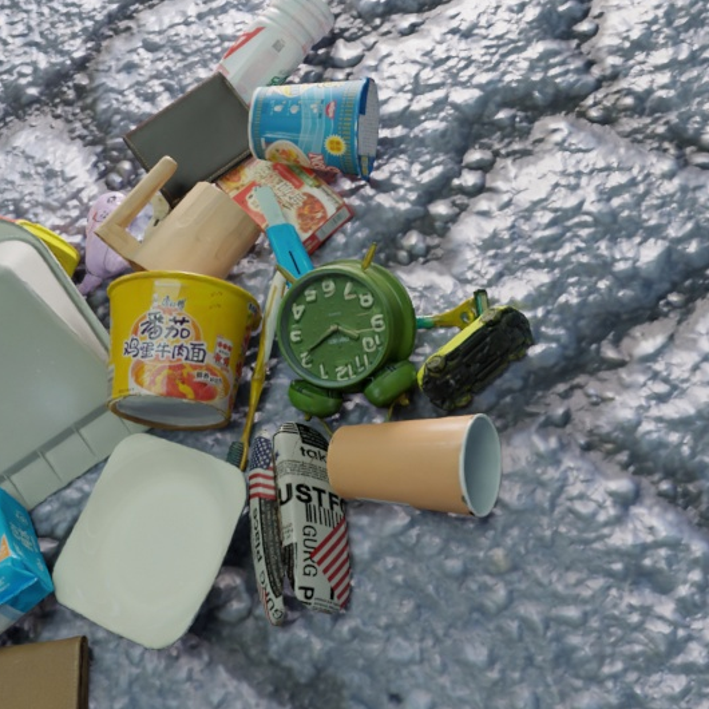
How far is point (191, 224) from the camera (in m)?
1.124
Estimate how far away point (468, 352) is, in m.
0.994
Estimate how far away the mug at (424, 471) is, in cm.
96.6
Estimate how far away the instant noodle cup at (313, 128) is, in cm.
116.3
